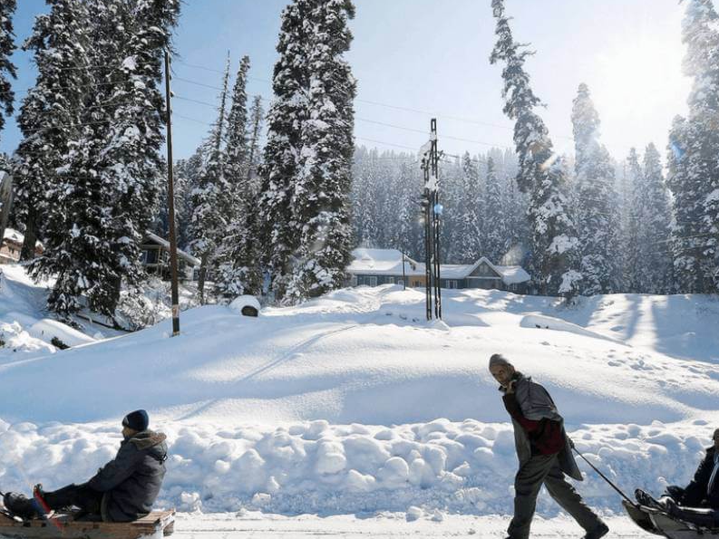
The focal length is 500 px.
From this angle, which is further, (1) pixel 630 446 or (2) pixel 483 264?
(2) pixel 483 264

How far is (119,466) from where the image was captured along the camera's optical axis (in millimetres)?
4268

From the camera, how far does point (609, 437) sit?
7.24 meters

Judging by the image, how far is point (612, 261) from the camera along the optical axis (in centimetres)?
5661

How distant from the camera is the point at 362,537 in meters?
4.80

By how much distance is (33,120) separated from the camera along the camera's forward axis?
81.3ft

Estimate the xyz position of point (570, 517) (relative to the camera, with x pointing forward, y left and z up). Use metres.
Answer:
(5.64, -2.32, -2.73)

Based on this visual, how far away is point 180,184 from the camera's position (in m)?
60.1

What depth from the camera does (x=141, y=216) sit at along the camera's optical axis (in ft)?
74.4

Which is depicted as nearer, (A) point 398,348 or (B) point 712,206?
(A) point 398,348

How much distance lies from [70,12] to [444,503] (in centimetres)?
3030

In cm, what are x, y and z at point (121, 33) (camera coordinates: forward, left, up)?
(2469, 1210, 1200)

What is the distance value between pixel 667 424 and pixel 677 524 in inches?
158

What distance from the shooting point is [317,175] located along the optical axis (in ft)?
78.9

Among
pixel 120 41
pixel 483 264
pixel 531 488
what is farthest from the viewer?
pixel 483 264

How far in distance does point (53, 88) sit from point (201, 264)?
52.8 ft

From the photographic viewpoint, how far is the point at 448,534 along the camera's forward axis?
5005 millimetres

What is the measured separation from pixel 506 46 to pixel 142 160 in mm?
25693

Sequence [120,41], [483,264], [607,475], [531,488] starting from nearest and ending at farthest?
[531,488]
[607,475]
[120,41]
[483,264]

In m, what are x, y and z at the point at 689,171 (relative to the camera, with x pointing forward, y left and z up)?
(30.28, -19.57, 5.84)

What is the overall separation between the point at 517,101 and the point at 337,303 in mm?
21926

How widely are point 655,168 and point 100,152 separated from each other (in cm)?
6306

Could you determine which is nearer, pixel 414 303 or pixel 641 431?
pixel 641 431
